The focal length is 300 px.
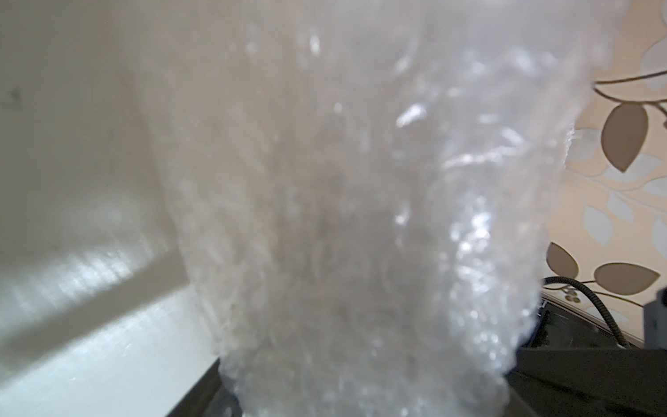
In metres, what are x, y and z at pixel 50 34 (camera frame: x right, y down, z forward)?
(-0.060, -0.035, 0.066)

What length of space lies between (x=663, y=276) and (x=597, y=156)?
0.770 feet

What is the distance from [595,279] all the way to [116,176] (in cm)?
79.5

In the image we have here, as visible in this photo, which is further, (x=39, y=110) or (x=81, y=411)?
(x=81, y=411)

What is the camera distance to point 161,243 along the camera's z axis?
0.318ft

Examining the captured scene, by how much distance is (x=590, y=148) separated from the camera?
0.494m

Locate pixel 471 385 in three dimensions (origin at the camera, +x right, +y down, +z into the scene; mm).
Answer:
(37, 44, 79)

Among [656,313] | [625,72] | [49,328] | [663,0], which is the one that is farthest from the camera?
[625,72]

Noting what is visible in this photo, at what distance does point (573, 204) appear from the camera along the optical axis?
1.816 ft

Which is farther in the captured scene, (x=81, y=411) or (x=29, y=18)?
(x=81, y=411)

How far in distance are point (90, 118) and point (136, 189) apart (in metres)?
0.020

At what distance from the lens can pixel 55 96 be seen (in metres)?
0.070

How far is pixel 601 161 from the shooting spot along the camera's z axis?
490 millimetres

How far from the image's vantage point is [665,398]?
0.101 m

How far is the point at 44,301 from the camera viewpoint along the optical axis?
0.083 m

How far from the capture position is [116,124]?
79 millimetres

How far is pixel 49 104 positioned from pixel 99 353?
69mm

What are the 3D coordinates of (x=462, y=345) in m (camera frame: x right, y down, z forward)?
(0.034, 0.034, 0.078)

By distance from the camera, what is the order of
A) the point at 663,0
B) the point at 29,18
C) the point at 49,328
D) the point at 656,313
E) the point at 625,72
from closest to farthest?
the point at 29,18, the point at 49,328, the point at 656,313, the point at 663,0, the point at 625,72

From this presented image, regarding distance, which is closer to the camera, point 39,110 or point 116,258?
point 39,110

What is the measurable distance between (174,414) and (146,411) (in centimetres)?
5.8

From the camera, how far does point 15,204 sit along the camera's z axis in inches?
2.85

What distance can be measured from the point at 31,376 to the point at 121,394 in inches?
1.05
